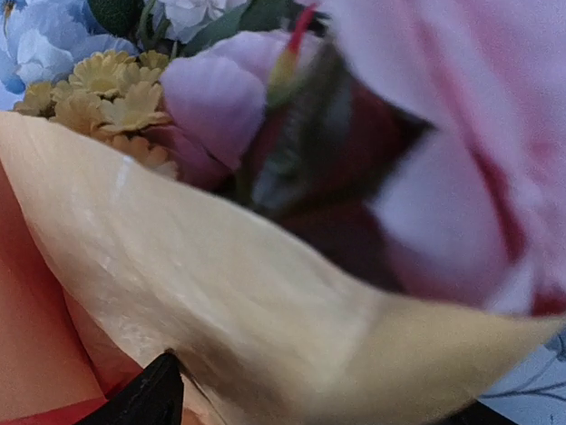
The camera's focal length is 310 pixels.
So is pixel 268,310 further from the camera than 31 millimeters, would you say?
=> yes
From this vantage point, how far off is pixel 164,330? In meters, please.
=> I'd say 0.079 meters.
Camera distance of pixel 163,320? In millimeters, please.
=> About 77 millimeters.
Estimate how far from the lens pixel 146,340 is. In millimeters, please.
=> It's roughly 87 millimeters from the lens.
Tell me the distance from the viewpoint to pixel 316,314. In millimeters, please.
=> 58 millimeters, roughly.
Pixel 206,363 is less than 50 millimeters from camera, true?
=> no
